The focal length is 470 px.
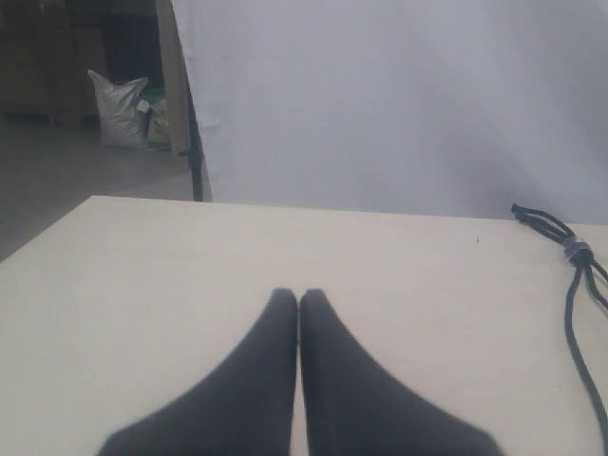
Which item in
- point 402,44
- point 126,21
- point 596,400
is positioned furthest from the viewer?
point 126,21

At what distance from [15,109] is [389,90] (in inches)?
124.54

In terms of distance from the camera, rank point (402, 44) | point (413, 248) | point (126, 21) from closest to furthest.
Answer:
point (413, 248) → point (402, 44) → point (126, 21)

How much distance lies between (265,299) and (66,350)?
18.4 cm

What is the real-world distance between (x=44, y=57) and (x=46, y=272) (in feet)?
9.601

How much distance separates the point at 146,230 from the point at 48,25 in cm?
280.9

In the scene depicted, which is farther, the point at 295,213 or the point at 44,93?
the point at 44,93

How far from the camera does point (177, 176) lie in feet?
8.501

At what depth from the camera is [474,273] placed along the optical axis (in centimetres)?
55.0

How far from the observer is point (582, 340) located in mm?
440

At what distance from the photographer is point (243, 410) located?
6.3 cm

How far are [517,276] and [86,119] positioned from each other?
308.0 cm

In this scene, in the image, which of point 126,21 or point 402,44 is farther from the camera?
point 126,21

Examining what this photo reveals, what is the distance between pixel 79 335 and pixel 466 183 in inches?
24.78

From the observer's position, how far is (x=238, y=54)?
0.771m

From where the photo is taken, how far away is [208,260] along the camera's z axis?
1.820 feet

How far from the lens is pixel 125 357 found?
0.400 meters

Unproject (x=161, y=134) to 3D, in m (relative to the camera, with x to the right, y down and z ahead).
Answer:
(-0.838, -0.433, 2.802)

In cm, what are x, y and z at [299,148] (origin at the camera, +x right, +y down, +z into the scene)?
(-0.4, -10.2, 81.7)

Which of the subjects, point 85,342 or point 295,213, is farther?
point 295,213

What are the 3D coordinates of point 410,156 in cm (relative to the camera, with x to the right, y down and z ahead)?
(18.5, -8.6, 79.6)

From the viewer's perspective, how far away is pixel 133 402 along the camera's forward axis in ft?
1.164

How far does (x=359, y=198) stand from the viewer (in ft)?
2.751
